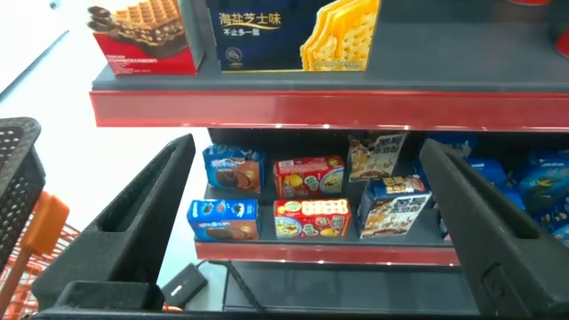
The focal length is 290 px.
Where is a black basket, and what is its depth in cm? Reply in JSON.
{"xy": [22, 174], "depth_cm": 32.3}
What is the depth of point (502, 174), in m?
0.538
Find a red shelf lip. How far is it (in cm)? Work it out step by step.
Location: (347, 109)
Opposite edges: (329, 91), (329, 127)
Size in the image = 127 - 91 = 36 px
Real size ≈ 3.8 cm
Distance = focal length × real size / size in the image = 290 × 3.8 / 36 = 30.6 cm
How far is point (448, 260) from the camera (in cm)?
58.3
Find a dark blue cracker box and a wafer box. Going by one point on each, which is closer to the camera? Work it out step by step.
Dark blue cracker box: pixel (222, 219), depth ≈ 52.1 cm
Wafer box: pixel (287, 35), depth ≈ 27.2 cm
Depths: 27.2 < 52.1
Closer to the camera: wafer box
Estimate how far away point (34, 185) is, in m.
0.346
